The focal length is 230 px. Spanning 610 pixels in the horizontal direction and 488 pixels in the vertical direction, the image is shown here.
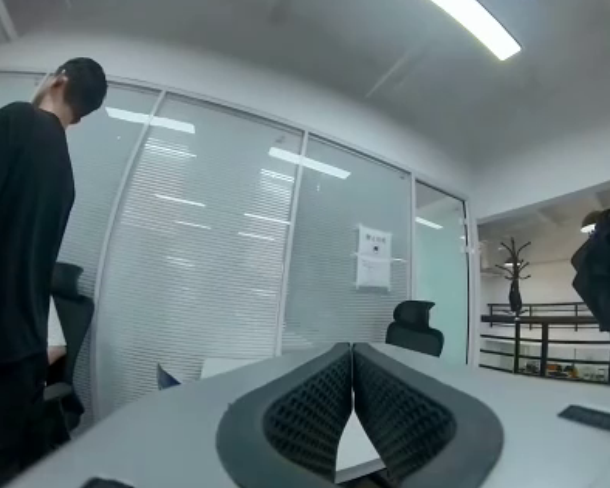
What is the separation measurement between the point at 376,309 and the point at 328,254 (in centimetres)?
49.6

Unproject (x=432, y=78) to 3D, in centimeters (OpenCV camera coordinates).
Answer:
(121.5, -167.0, 177.4)

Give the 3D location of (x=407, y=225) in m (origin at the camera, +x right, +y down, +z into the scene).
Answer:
(0.791, -0.141, 1.682)

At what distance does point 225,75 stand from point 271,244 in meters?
1.218

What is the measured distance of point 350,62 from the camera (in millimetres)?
1764

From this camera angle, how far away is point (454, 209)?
196.8 centimetres

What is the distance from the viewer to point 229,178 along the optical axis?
1.332m

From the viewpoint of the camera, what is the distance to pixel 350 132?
165.1cm

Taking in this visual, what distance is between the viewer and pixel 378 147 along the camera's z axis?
1716 mm

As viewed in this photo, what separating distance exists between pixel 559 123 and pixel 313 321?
2.778 metres

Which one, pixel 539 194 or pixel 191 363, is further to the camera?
pixel 539 194

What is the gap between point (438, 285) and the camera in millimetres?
1743

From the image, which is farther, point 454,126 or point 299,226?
point 454,126

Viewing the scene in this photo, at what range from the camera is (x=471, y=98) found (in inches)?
72.96

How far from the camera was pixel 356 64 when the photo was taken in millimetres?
1785

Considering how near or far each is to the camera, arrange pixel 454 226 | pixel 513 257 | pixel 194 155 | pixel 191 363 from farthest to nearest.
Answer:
pixel 454 226 → pixel 513 257 → pixel 194 155 → pixel 191 363

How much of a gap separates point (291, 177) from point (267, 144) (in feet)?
0.875

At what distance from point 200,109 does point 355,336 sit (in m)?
1.735

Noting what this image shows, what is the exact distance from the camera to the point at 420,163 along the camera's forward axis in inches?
72.89

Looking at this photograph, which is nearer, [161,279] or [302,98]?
[161,279]

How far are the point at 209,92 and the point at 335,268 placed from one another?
1.410 meters

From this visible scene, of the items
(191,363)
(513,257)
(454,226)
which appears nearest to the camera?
(191,363)

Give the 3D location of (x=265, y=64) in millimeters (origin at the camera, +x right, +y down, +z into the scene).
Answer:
(-349, -1338, 1504)
